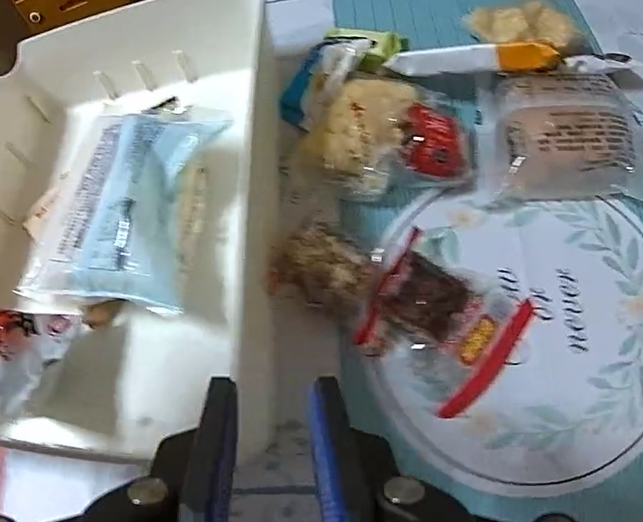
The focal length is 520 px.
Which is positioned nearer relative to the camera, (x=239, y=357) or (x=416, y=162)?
(x=239, y=357)

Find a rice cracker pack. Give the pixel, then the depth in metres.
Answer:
(379, 136), 0.296 metres

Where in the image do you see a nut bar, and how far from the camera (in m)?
(321,261), 0.276 m

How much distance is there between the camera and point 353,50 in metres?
0.342

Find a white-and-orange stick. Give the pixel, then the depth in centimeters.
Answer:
[488,58], 30.0 centimeters

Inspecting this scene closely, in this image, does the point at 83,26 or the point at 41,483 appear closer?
the point at 41,483

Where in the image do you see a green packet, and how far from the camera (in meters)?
(367, 44), 0.345 meters

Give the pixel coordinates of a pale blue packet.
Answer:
[129, 195]

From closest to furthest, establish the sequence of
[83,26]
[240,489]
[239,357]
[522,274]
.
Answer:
[239,357] → [240,489] → [522,274] → [83,26]

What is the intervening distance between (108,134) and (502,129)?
27.0 cm

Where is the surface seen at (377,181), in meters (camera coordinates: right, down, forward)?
(0.034, -0.047, 0.303)

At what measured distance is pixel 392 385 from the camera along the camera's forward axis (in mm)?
274

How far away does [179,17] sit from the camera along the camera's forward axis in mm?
349

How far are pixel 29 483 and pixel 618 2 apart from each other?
63.5cm

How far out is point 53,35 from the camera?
0.348 metres

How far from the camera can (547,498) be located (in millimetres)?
233

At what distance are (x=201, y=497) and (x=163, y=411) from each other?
226 mm

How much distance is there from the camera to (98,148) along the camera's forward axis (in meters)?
0.337

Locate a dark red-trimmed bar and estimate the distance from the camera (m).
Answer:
(437, 311), 0.270 m

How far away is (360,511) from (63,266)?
11.01 inches

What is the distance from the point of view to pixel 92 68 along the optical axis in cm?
38.4

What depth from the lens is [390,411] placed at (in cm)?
26.8

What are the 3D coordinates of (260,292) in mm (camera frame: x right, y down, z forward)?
(-30, 16, 254)
